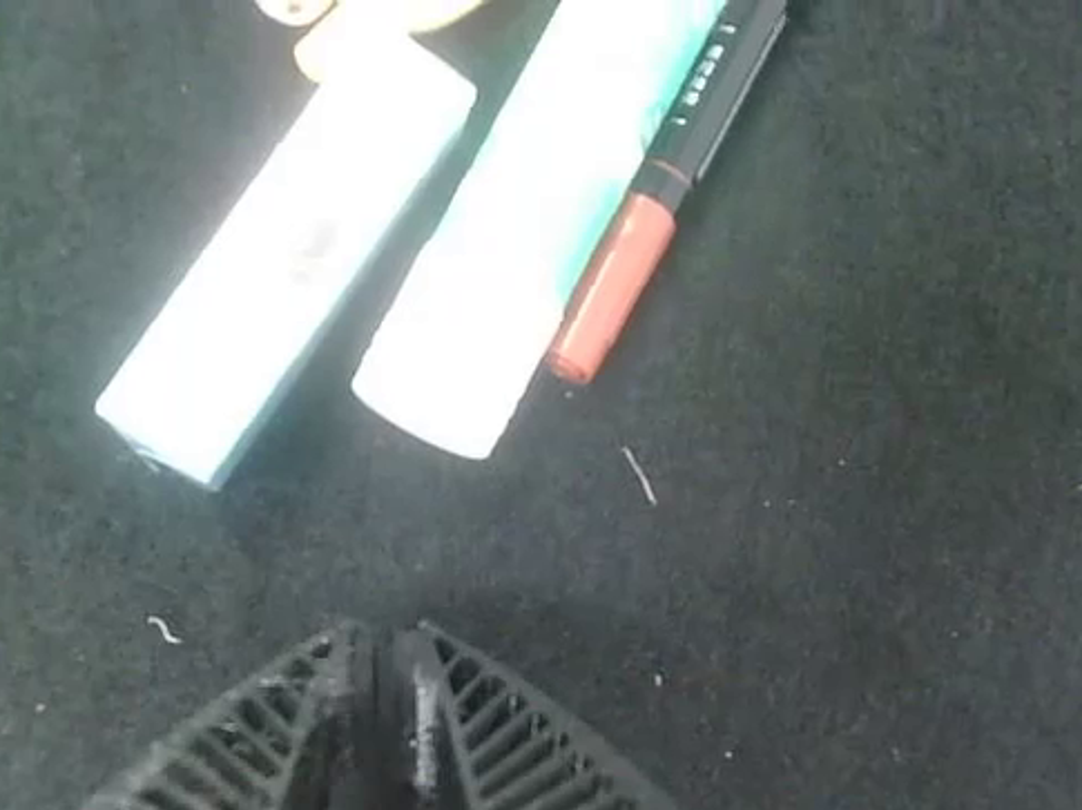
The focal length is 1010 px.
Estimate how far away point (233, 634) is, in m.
0.137
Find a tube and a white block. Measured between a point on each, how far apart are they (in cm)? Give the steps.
Tube: at (511, 222), depth ≈ 13.1 cm
White block: at (286, 257), depth ≈ 12.5 cm
Offset in the image plane ≈ 2.9 cm
Depth offset = 13.1 - 12.5 = 0.6 cm
Total distance = √(offset in the image plane² + depth offset²) = √(2.9² + 0.6²) = 3.0 cm
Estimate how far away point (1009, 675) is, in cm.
15.6
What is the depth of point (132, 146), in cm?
13.9
